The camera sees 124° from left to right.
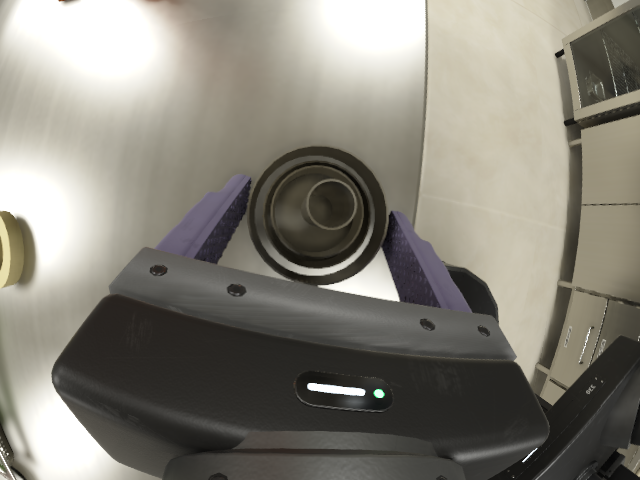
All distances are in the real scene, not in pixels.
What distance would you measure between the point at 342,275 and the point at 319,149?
0.08m

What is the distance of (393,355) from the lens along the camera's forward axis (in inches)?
2.40

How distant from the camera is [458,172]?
115.8 centimetres

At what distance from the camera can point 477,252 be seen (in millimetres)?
1192

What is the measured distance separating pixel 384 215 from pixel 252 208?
7.8cm

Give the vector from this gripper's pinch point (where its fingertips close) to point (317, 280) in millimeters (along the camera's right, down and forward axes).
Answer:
(0, 43, -12)

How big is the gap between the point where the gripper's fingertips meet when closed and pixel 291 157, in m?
0.04

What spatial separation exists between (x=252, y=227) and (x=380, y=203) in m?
0.08

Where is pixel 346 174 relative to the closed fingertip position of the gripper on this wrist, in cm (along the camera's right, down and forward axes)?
(1.9, -2.5, 0.9)

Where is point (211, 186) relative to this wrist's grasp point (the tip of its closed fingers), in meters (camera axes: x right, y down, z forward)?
(-0.078, -0.020, 0.018)

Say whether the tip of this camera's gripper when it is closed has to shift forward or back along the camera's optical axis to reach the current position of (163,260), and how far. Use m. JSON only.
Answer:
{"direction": "back", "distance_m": 0.116}

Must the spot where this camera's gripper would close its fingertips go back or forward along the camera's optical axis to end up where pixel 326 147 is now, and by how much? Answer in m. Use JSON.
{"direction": "back", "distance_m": 0.023}

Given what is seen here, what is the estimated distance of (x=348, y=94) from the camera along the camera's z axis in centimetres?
20.8

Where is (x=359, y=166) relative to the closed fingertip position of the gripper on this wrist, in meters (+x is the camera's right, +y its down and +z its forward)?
(0.025, -0.025, -0.012)

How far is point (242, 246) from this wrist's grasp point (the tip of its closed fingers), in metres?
0.06

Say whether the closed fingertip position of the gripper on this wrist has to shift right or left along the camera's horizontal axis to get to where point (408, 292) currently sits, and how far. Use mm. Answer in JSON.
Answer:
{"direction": "right", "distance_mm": 42}

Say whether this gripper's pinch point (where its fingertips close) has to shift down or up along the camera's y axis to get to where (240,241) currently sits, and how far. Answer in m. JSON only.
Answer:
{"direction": "down", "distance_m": 0.020}

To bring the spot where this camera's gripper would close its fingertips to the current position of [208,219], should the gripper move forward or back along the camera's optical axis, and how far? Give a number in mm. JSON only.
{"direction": "back", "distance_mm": 70}

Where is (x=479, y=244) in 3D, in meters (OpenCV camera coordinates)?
(0.715, 0.020, 1.191)

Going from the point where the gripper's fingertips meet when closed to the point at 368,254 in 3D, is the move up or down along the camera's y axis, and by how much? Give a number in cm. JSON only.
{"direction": "down", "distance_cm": 2.8}
